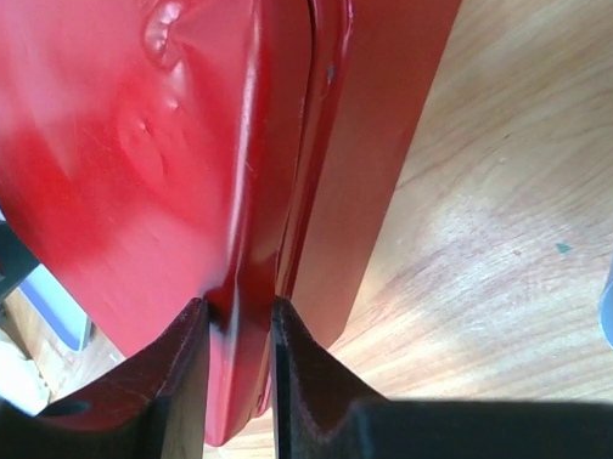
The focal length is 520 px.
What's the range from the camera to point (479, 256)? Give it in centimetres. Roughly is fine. 17
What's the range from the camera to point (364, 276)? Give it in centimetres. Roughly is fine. 21
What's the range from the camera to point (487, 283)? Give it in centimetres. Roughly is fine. 17
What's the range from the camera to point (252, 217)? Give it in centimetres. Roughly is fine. 11
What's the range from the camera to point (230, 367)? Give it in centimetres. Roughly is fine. 15
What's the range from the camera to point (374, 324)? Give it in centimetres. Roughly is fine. 21
